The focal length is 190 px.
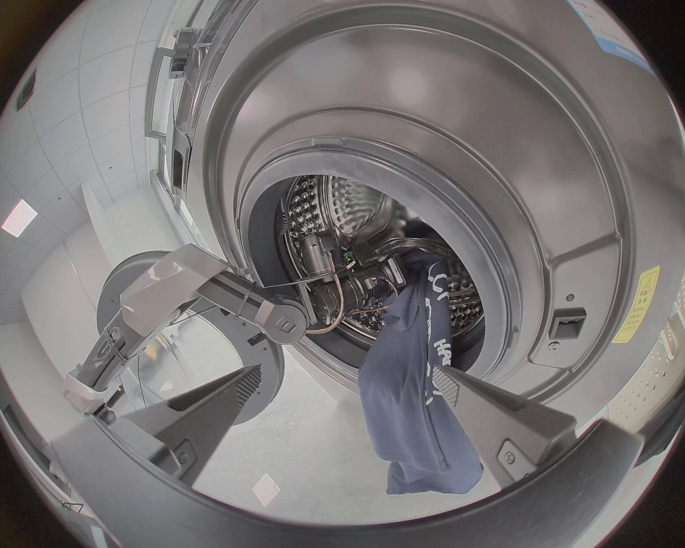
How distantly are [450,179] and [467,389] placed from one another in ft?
0.31

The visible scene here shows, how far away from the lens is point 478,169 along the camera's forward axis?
63mm

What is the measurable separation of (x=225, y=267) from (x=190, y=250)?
5.0 cm

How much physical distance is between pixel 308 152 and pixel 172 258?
0.636ft

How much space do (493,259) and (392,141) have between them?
77 mm

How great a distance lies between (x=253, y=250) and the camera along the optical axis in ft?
0.77

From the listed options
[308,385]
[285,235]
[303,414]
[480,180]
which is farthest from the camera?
[308,385]

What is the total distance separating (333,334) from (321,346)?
0.117 ft

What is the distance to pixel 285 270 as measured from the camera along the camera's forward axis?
322 mm

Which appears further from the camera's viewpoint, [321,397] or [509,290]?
[321,397]

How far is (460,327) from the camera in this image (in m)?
0.21

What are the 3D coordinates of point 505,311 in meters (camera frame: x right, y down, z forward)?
(0.096, 0.023, 0.087)

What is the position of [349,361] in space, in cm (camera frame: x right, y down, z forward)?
(1.1, 15.2, 30.0)

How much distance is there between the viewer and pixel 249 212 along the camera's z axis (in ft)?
0.57

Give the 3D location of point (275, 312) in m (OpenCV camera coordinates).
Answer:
(-0.079, 0.047, 0.210)

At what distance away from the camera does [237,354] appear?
1.029 ft

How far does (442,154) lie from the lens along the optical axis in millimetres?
68

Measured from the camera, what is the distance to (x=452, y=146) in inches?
2.52

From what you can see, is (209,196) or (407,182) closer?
(407,182)

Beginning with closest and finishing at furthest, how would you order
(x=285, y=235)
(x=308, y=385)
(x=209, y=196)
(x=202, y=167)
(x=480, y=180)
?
(x=480, y=180) → (x=202, y=167) → (x=209, y=196) → (x=285, y=235) → (x=308, y=385)

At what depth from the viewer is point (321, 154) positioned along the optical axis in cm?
9.4

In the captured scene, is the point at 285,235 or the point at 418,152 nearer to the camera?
the point at 418,152

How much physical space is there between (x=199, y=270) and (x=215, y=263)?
25 millimetres
